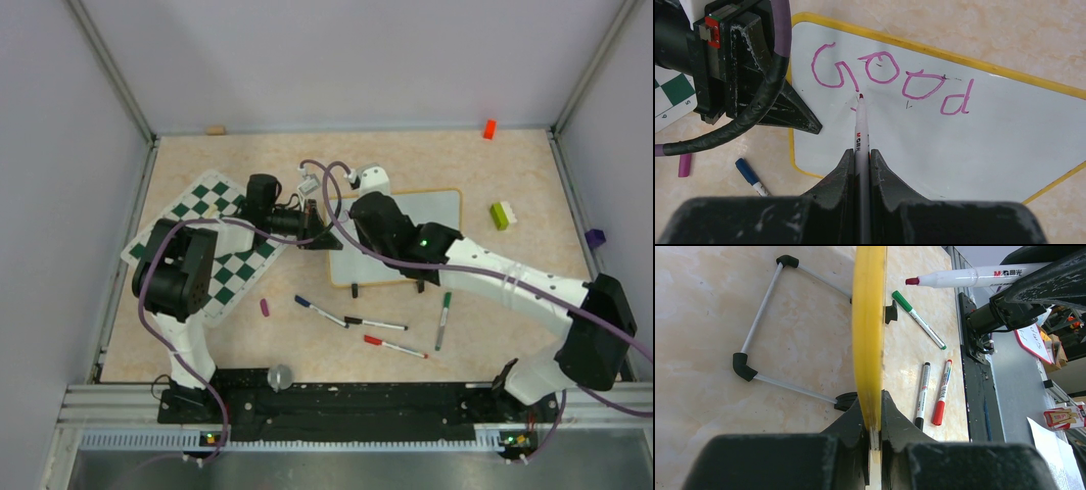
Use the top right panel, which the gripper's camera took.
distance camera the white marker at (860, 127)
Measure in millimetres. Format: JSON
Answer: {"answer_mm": 158}
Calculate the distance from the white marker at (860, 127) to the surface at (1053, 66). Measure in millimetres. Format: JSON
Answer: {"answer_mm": 384}
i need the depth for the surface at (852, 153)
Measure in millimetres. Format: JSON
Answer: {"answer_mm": 129}
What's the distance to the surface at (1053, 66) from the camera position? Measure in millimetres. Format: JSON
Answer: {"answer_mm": 361}
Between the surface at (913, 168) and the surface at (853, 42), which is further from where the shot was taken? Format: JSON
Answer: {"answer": "surface at (913, 168)"}
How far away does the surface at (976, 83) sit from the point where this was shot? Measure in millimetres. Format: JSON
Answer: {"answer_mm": 176}
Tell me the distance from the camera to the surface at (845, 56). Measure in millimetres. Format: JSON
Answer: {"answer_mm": 177}
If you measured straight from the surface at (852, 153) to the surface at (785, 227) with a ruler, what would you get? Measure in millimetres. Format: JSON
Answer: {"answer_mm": 98}
